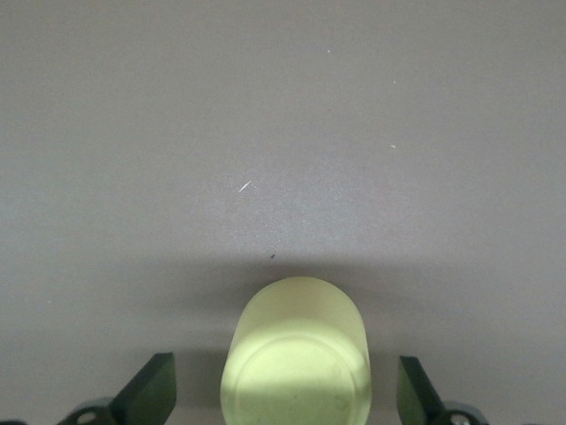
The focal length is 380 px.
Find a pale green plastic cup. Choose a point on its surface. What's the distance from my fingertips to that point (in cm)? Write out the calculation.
Where the fingertips would meet: at (289, 365), depth ≈ 16.4 cm
Pale green plastic cup: at (296, 382), depth ≈ 13.7 cm
Forward = object depth − fingertip depth = 13.7 − 16.4 = -2.7 cm
Right of the fingertips ≈ 0.4 cm
Down from the fingertips ≈ -0.4 cm
Distance = √(forward² + right² + down²) = √((-2.7)² + 0.4² + (-0.4)²) = 2.8 cm
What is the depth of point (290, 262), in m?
0.221
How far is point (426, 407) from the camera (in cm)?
11.4
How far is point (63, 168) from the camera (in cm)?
22.2
